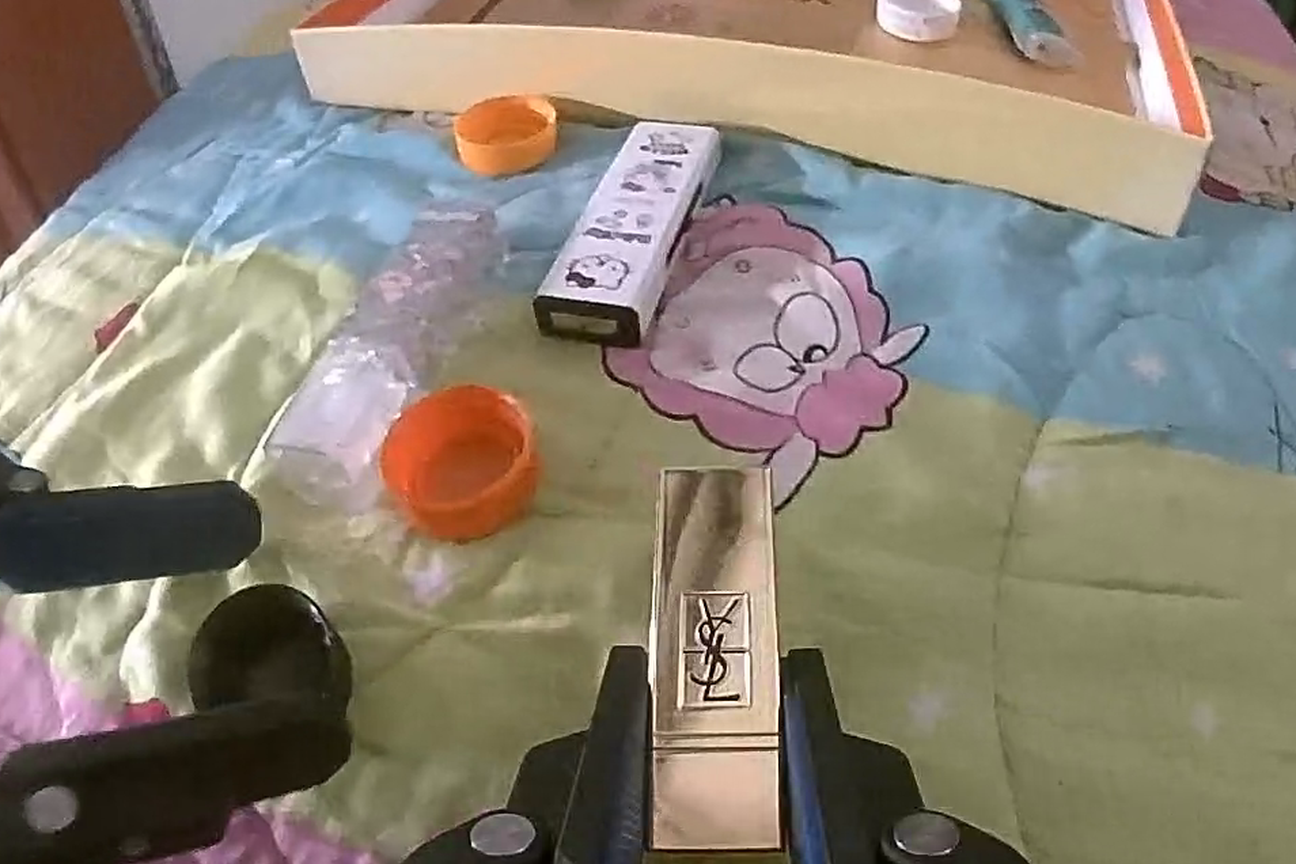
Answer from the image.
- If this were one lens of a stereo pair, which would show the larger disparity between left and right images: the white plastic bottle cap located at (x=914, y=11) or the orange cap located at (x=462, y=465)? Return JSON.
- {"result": "the orange cap"}
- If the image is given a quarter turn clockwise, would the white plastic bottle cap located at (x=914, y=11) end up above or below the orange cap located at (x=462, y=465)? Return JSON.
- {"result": "below"}
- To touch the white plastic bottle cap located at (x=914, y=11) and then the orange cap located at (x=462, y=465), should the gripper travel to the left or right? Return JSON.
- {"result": "left"}
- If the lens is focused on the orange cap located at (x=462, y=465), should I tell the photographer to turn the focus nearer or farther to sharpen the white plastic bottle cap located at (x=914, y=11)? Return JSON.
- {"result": "farther"}
